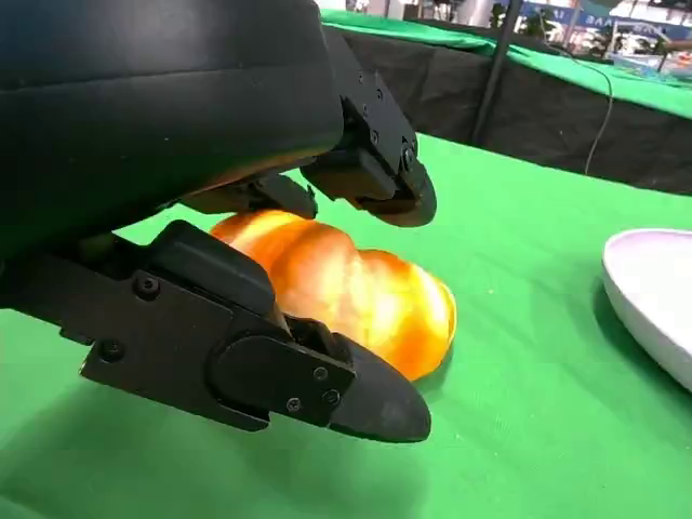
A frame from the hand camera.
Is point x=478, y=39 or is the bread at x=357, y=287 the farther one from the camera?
point x=478, y=39
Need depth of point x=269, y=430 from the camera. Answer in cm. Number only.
13.8
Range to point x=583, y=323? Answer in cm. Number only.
21.7
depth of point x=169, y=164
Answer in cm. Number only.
6.1
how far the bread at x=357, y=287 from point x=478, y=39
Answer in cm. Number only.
92.1
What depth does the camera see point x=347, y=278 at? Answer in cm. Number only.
13.8
